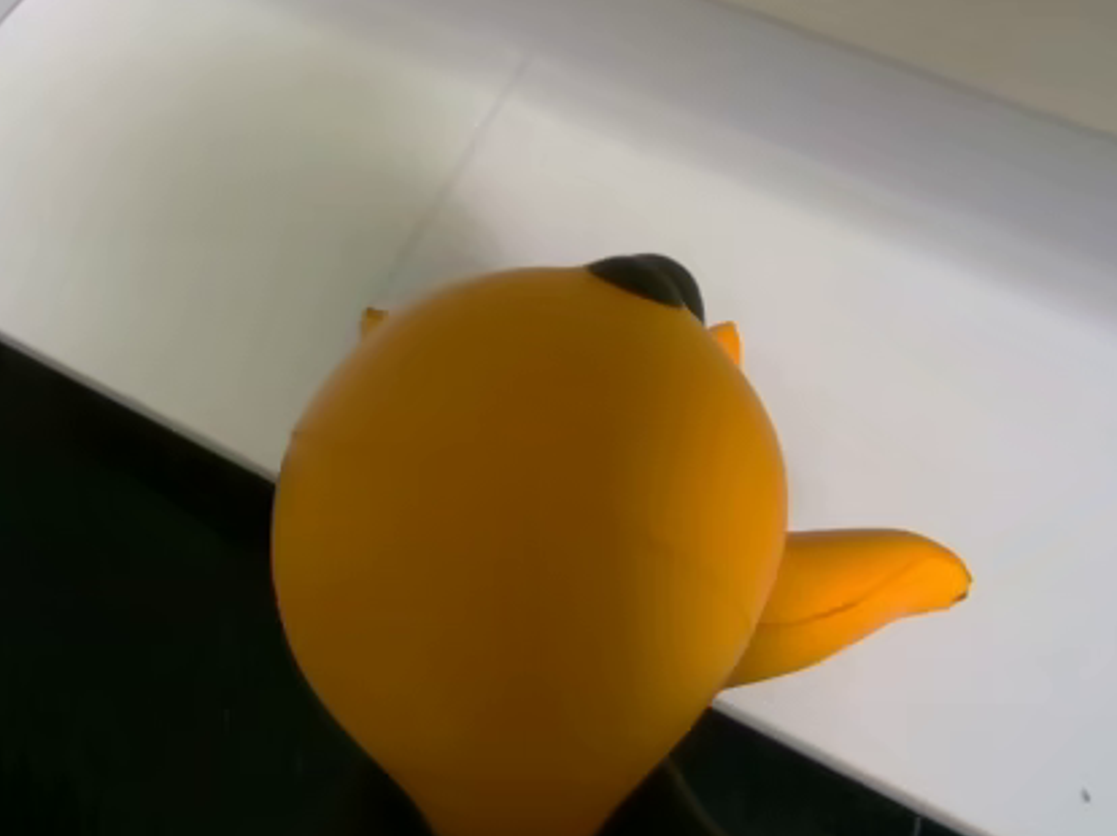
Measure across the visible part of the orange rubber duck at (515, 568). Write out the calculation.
True size ≈ 4.9 cm
Opposite edges: (330, 710), (753, 388)
Size in pixels = sqrt((753 - 330)^2 + (710 - 388)^2) = 532 px
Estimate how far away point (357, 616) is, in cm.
7.4
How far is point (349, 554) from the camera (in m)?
0.07
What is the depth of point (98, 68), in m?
0.28
